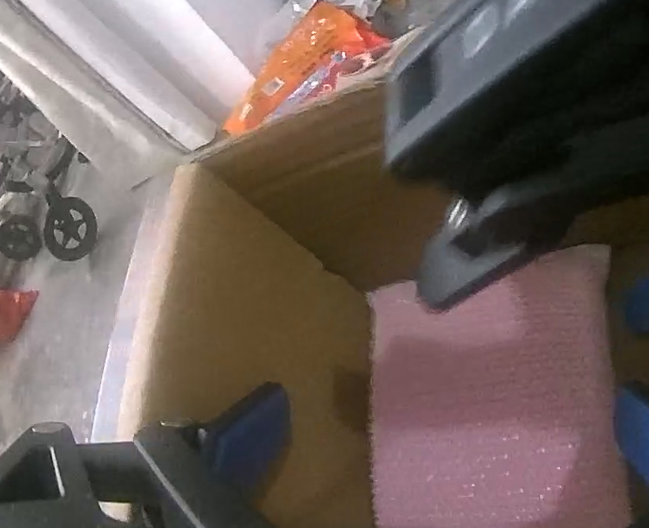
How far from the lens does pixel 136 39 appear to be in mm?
1213

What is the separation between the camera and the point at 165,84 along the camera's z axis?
4.180ft

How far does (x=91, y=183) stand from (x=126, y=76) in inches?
20.43

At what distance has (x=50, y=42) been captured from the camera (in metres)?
1.165

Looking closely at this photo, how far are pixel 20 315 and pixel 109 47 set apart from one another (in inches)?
30.97

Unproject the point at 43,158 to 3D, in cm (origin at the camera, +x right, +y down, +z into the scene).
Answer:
(-88.4, -31.5, 167.8)

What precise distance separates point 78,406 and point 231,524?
1264 mm

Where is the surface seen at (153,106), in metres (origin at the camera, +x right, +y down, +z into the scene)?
(-0.399, -0.348, 1.283)

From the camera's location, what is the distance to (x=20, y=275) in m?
1.672

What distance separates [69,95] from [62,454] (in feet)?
4.586

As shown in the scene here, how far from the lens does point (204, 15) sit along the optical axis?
3.837 ft

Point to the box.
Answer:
(258,284)

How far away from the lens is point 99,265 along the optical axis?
139.7cm

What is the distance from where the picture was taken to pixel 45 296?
1514 mm

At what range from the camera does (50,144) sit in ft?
5.559
